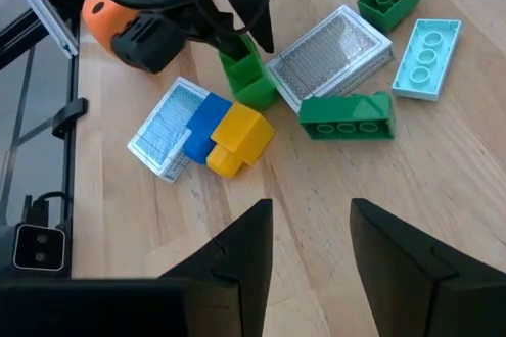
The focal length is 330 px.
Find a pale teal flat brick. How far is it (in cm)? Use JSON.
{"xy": [428, 59], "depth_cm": 24.1}
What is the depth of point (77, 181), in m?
0.371
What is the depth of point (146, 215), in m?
0.307
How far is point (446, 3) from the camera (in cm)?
26.3
